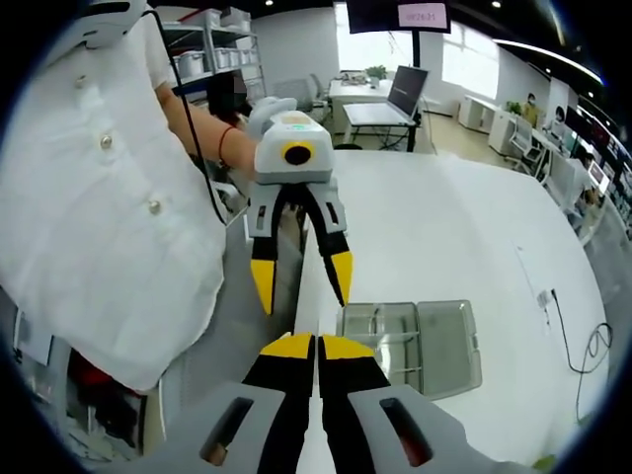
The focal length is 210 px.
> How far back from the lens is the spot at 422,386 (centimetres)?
21.2 cm
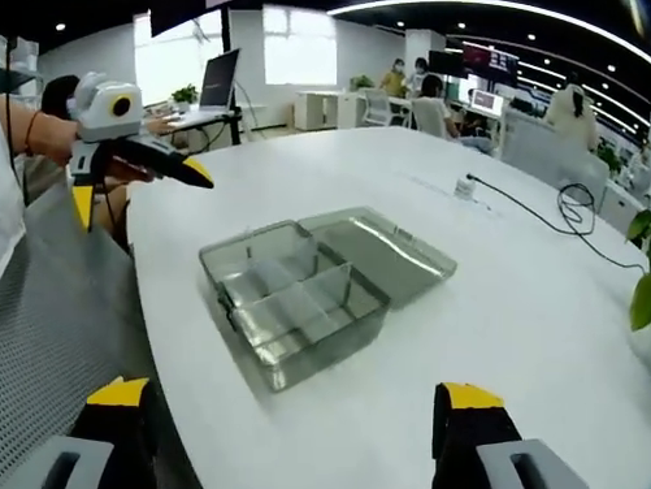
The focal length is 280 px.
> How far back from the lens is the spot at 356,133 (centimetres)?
104.8 cm
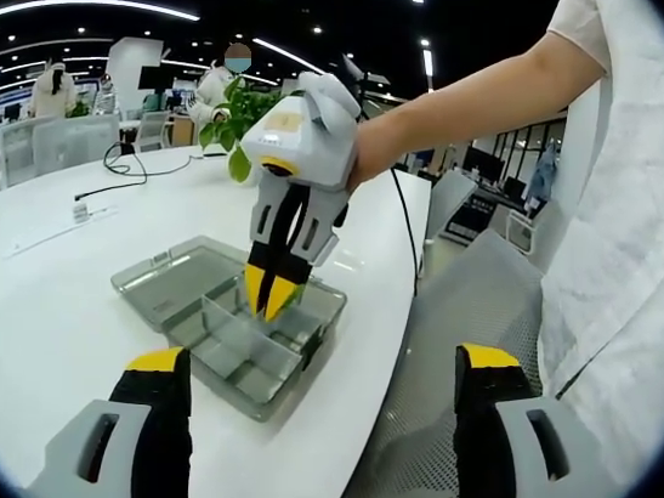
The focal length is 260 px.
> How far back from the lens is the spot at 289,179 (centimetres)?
21.2 cm
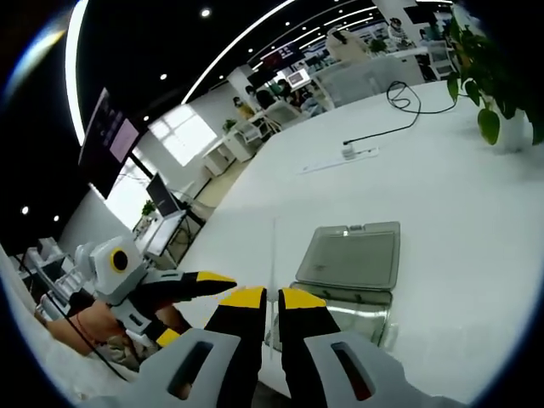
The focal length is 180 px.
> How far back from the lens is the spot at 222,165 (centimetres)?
482.6 cm
